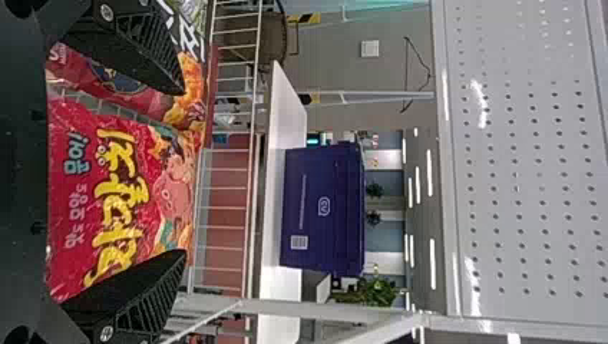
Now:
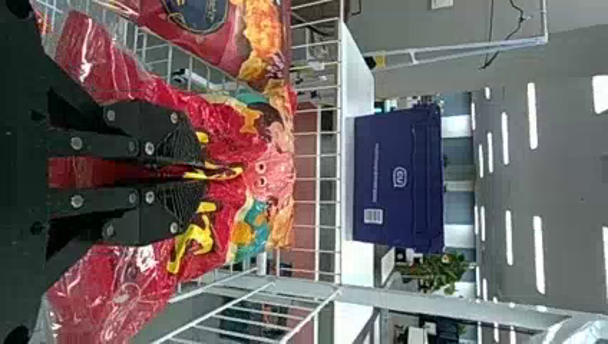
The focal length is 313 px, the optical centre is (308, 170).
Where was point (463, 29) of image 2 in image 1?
[387, 77]
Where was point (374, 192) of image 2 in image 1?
[301, 220]
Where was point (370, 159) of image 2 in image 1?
[298, 189]
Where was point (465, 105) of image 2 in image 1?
[397, 140]
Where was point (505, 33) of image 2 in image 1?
[417, 85]
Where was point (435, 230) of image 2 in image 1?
[353, 255]
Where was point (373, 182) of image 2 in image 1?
[300, 211]
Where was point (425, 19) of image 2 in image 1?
[355, 65]
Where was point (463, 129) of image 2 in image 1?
[396, 162]
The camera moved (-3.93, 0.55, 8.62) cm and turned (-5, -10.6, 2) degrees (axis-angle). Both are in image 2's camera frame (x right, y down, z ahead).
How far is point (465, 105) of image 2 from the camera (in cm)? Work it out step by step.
Same point in image 1: (397, 140)
Lens distortion: small
Without the rotation = (397, 140) rotated by (5, 10.6, -2) degrees = (464, 104)
Shift in x = 464 - 465 = -1 px, too small to triangulate
Estimated depth ≈ 861.4 cm
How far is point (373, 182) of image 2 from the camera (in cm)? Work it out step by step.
Same point in image 1: (300, 211)
Lens distortion: small
Without the rotation = (300, 211) rotated by (5, 10.6, -2) degrees = (359, 183)
Shift in x = 359 - 373 = -14 px
Pixels from centre = 359 - 308 = 51 px
Depth = (focal length × move right - pixels from centre × move ahead) / shift = (313 × (-3.93) - 51 × 8.62) / (-14) = (-1230.09 - 439.62) / (-14) = -1669.71 / (-14) = 119.3 cm
